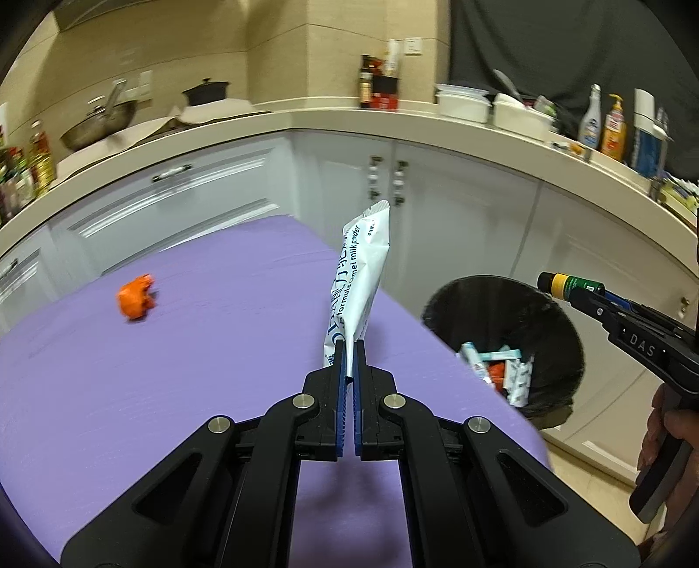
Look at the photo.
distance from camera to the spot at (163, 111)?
78.0 cm.
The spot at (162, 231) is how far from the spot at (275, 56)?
84.9 cm.
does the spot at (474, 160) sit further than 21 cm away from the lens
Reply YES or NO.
YES.
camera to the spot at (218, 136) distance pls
59.9 cm.
